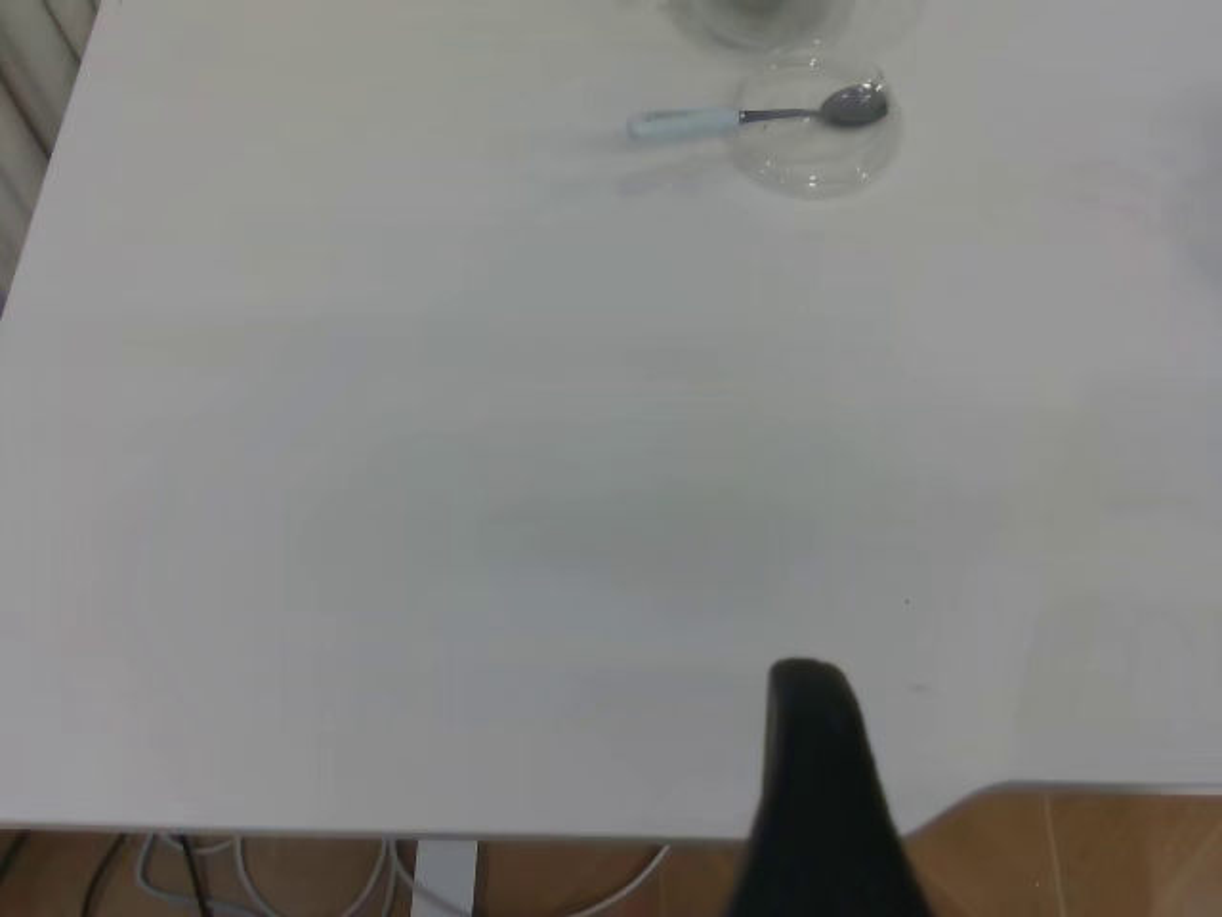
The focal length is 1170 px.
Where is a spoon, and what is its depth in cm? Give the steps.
Pixel: (854, 106)
Endpoints: (630, 135), (887, 101)
Size in the image = √((887 − 630)² + (135 − 101)²) = 259 px
Physical size ≈ 13.2 cm
Distance = focal length × physical size ÷ size in the image = 1170 × 13.2 ÷ 259 = 59.6 cm
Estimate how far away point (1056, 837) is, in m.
1.231
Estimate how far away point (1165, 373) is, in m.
0.529
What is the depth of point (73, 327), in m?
0.547
